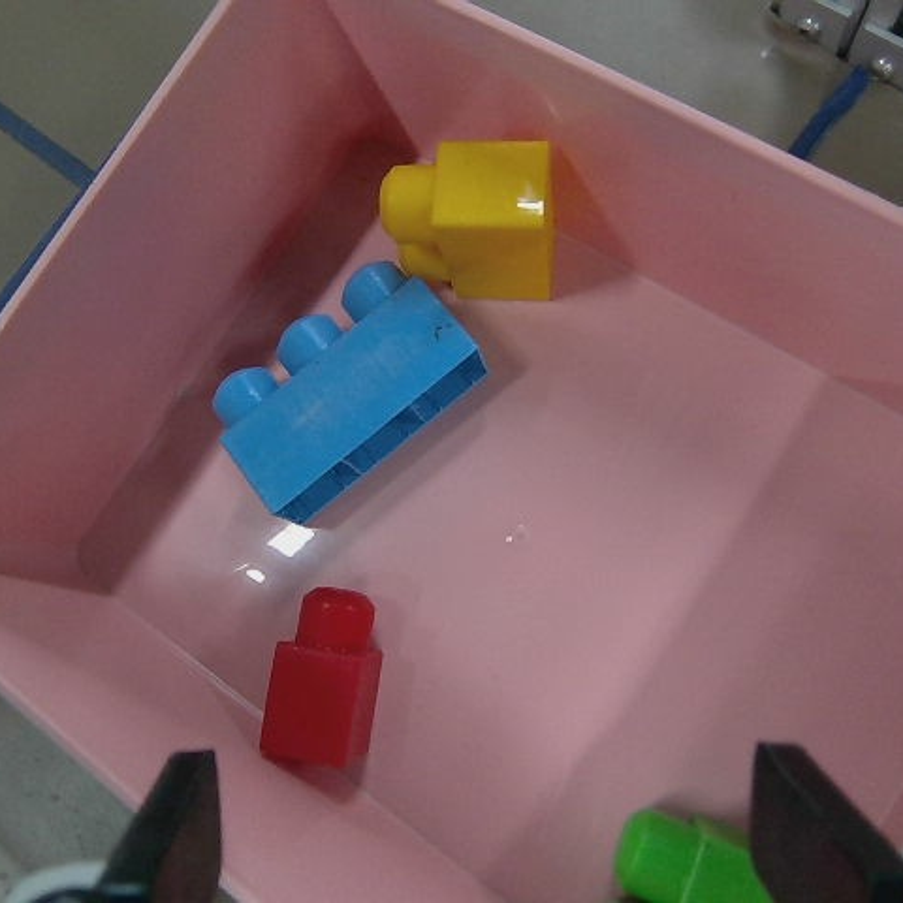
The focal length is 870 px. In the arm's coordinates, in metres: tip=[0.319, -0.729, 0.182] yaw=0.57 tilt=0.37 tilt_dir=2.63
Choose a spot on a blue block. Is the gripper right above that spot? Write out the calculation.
Blue block: at (364, 390)
Going straight down, the gripper lands at: (535, 703)
Offset right in the image: about -0.053 m
Offset up in the image: about 0.111 m
Image right, in the arm's axes = (cos(yaw), sin(yaw)) = (cos(0.57), sin(0.57)) = (0.842, 0.540)
Image up, in the arm's axes = (-sin(yaw), cos(yaw)) = (-0.540, 0.842)
Move = offset right * image right + offset up * image up = -0.053 * (0.842, 0.540) + 0.111 * (-0.540, 0.842) = (-0.105, 0.065) m
Target = tip + move = (0.319, -0.729) + (-0.105, 0.065) = (0.214, -0.664) m
Distance to move = sqrt((-0.105)^2 + 0.065^2) = 0.123 m
Lined up (within 0.02 m)? 0.123 >= 0.02, so no
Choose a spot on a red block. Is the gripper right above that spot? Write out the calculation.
Red block: at (322, 695)
Going straight down, the gripper lands at: (535, 703)
Offset right in the image: about -0.071 m
Offset up in the image: about 0.005 m
Image right, in the arm's axes = (cos(yaw), sin(yaw)) = (cos(0.57), sin(0.57)) = (0.842, 0.540)
Image up, in the arm's axes = (-sin(yaw), cos(yaw)) = (-0.540, 0.842)
Move = offset right * image right + offset up * image up = -0.071 * (0.842, 0.540) + 0.005 * (-0.540, 0.842) = (-0.062, -0.034) m
Target = tip + move = (0.319, -0.729) + (-0.062, -0.034) = (0.257, -0.763) m
Distance to move = sqrt((-0.062)^2 + (-0.034)^2) = 0.071 m
Lined up (within 0.02 m)? 0.071 >= 0.02, so no
